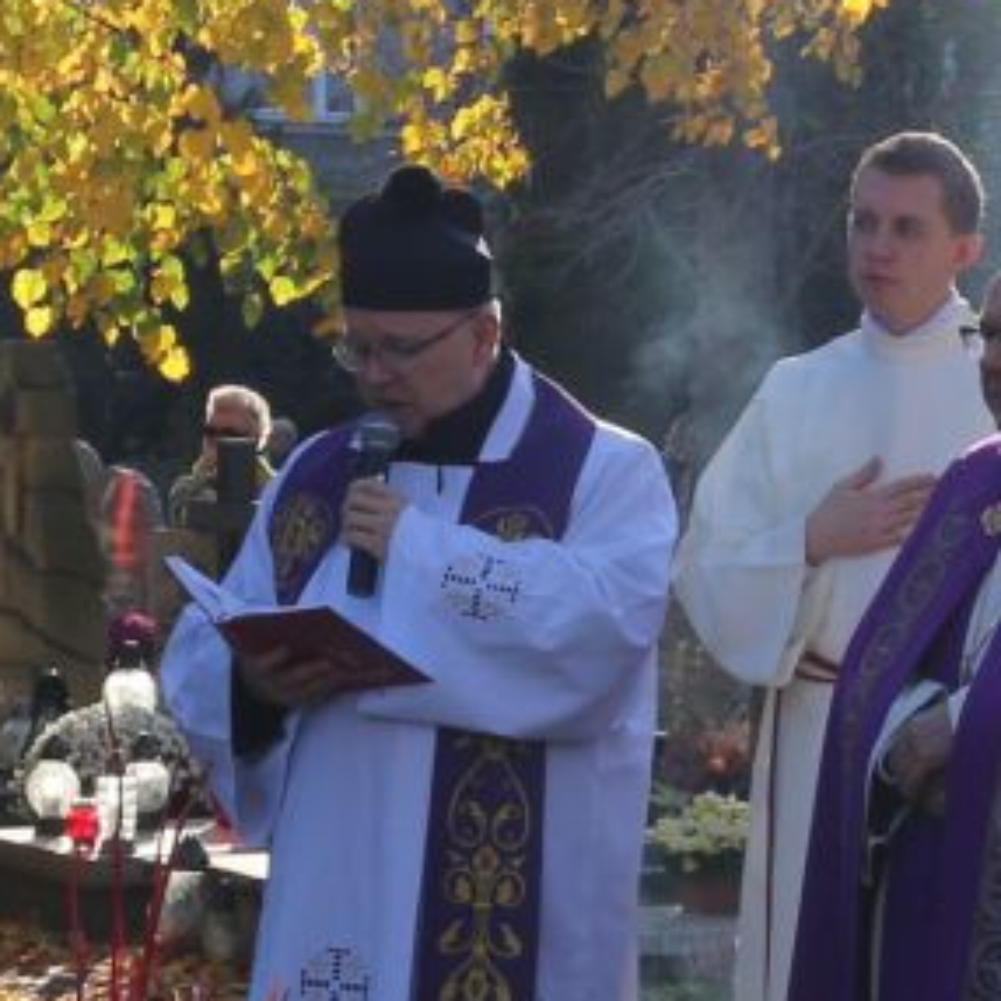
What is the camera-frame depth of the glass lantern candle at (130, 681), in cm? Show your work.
Opposite edges: (130, 640), (130, 710)
Actual size parallel to the image plane ≈ 24.4 cm
Apparent size = 710 - 640 = 70 px
Focal length ≈ 4000 px
Depth = focal length × actual size / apparent size = 4000 × 24.4 / 70 = 1394.3 cm
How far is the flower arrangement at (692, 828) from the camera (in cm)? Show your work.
Opposite edges: (648, 833), (748, 833)
Actual size parallel to the image plane ≈ 27.9 cm
Apparent size = 748 - 648 = 100 px
Depth = focal length × actual size / apparent size = 4000 × 27.9 / 100 = 1116.0 cm
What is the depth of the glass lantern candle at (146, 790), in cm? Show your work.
Opposite edges: (135, 759), (135, 832)
Actual size parallel to the image plane ≈ 23.7 cm
Apparent size = 832 - 759 = 73 px
Depth = focal length × actual size / apparent size = 4000 × 23.7 / 73 = 1298.6 cm
